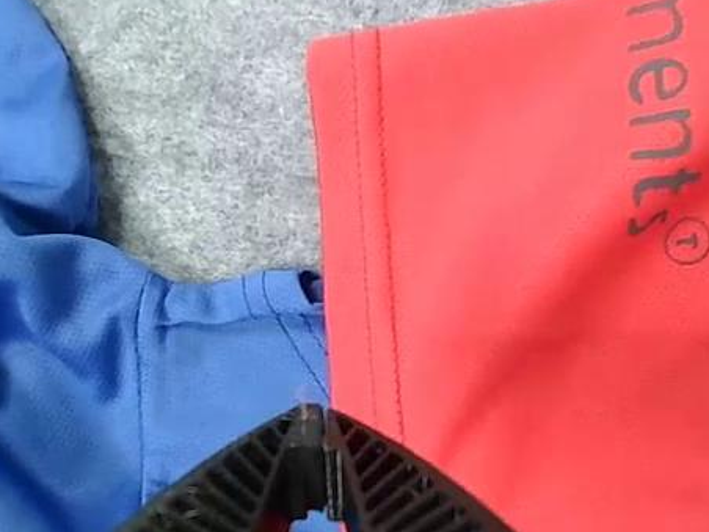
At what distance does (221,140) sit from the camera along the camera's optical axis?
199 millimetres

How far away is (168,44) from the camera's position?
0.668ft

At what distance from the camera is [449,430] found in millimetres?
170

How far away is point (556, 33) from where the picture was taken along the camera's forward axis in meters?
0.18

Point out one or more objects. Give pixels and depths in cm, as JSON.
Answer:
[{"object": "red shirt", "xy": [568, 248], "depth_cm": 16.7}]

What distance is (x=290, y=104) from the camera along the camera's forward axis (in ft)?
0.65

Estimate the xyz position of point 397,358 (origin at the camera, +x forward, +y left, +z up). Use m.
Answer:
(0.173, -0.011, -0.023)

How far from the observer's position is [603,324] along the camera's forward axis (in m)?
0.17

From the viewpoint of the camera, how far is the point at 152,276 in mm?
188

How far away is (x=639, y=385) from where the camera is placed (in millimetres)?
170

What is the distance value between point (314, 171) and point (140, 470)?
94mm

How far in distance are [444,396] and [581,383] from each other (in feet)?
0.11

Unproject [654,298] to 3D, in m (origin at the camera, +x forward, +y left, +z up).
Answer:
(0.170, -0.071, -0.008)

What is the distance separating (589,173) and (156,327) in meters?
0.12

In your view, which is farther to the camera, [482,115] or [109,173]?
[109,173]

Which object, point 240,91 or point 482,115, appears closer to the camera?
point 482,115

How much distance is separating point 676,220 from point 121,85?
5.95 inches

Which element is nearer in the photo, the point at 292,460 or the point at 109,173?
the point at 292,460
